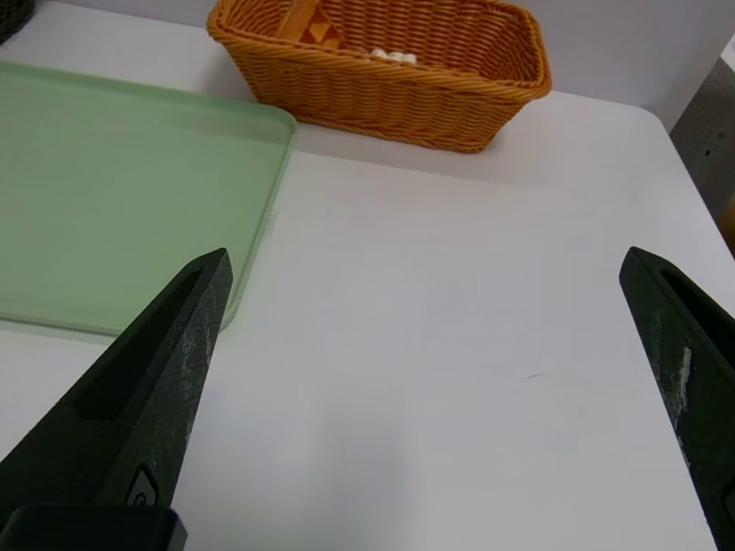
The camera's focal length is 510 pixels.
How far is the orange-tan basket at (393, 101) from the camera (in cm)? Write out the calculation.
Real span ≈ 26.6 cm
Opposite edges: (243, 76), (551, 76)
Span in pixels = 551 - 243 = 308 px
Depth = focal length · real span / span in pixels = 510 · 26.6 / 308 = 44.0 cm
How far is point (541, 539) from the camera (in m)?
0.268
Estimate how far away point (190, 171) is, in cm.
41.3
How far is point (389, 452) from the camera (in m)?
0.287
